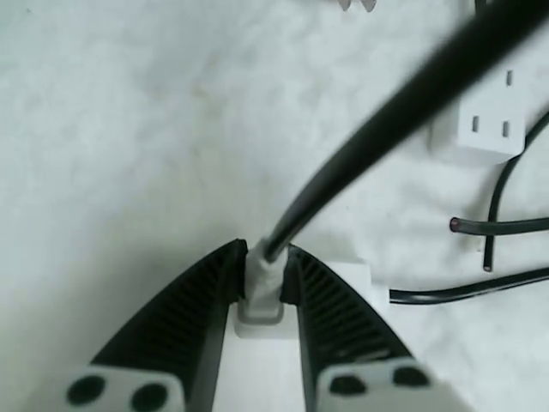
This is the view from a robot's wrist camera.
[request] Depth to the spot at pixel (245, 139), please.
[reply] 5.9 in
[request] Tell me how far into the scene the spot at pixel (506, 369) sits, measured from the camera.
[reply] 5.5 in
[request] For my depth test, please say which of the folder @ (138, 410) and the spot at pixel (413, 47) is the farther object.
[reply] not found
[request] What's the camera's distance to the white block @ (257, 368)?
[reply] 5.5 in
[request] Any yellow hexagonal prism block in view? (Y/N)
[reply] N
